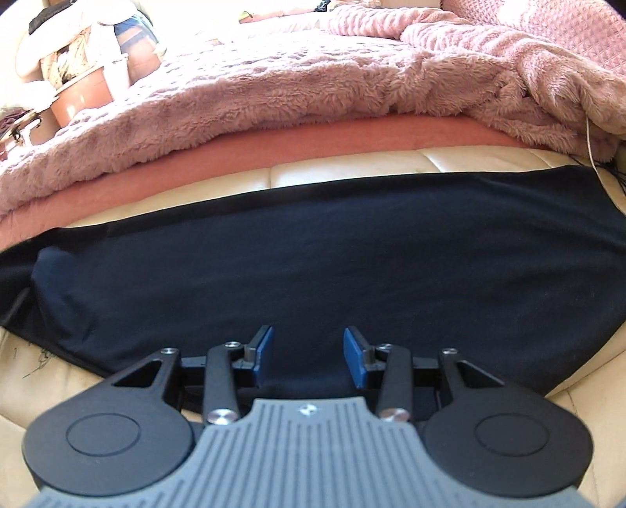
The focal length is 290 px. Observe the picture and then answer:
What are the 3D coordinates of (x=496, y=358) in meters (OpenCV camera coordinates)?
(0.108, 0.055, 0.141)

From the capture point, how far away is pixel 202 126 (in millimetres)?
359

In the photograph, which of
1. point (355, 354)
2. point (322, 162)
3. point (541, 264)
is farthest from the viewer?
point (322, 162)

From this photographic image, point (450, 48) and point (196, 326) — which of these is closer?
point (196, 326)

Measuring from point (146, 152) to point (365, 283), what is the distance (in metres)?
0.381

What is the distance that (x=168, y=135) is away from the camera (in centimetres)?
35.9

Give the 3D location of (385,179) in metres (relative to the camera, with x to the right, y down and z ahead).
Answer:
(0.069, -0.080, 0.264)

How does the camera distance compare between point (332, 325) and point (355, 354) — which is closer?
point (355, 354)

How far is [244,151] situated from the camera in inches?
14.37

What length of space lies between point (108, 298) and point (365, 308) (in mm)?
222

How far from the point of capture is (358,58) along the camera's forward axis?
1.250 ft

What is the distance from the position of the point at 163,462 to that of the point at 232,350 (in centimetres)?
5.5

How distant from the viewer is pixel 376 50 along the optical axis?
2.188 feet

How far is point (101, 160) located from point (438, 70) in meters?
0.544

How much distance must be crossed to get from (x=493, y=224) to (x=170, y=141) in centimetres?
41.8

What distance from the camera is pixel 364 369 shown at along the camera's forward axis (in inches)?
3.62

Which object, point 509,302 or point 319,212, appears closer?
point 509,302

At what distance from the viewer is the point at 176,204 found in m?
0.316

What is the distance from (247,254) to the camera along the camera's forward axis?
0.230 metres

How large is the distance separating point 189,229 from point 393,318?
0.205 m

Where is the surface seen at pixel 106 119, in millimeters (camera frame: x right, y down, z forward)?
(-331, -233, 339)

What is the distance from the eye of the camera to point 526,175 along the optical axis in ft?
0.810

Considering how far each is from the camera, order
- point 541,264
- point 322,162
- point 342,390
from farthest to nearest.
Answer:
1. point 322,162
2. point 541,264
3. point 342,390
